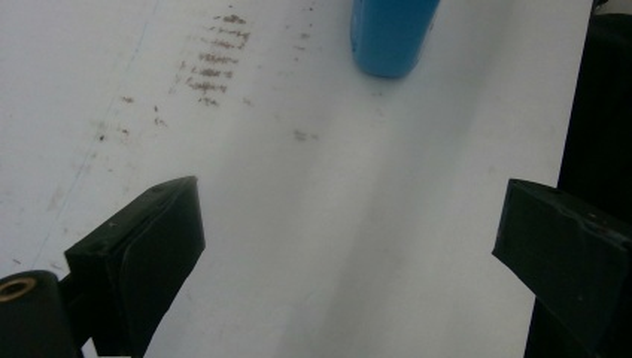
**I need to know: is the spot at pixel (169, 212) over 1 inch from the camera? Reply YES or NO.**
YES

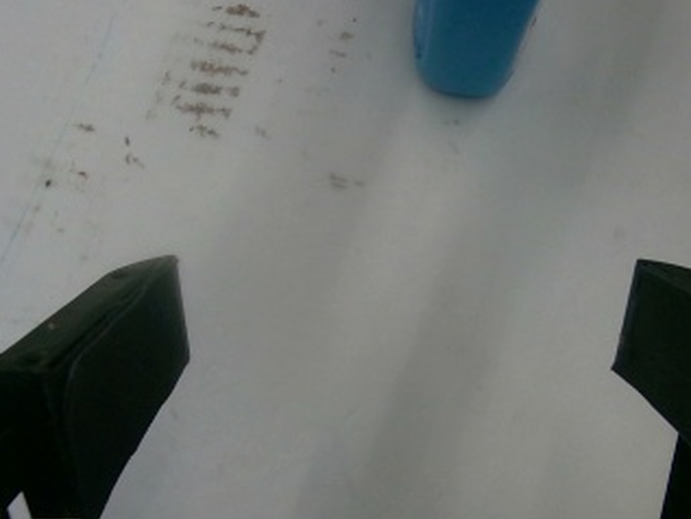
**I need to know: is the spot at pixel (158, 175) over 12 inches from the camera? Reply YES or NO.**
NO

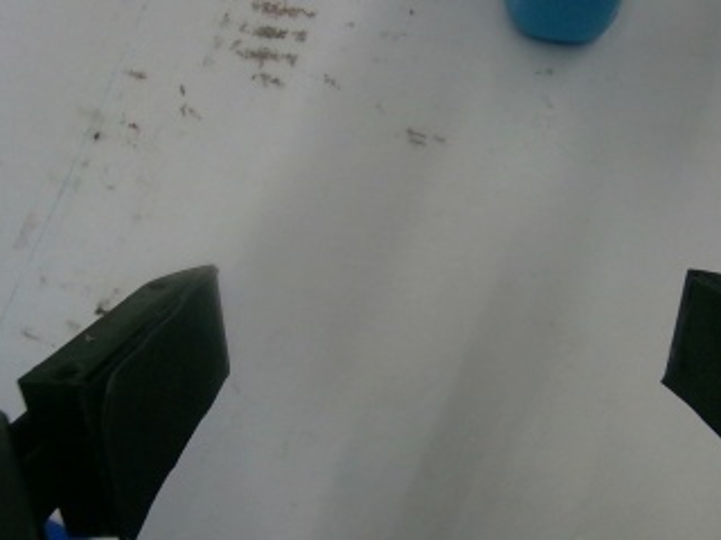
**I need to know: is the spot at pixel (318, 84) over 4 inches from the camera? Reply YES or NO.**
YES

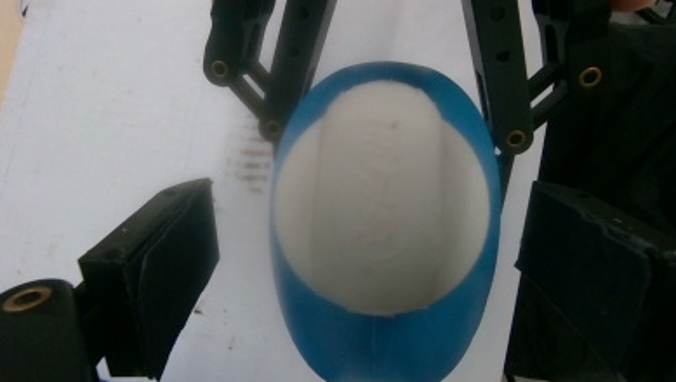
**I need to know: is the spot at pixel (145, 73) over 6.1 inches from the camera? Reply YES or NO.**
YES

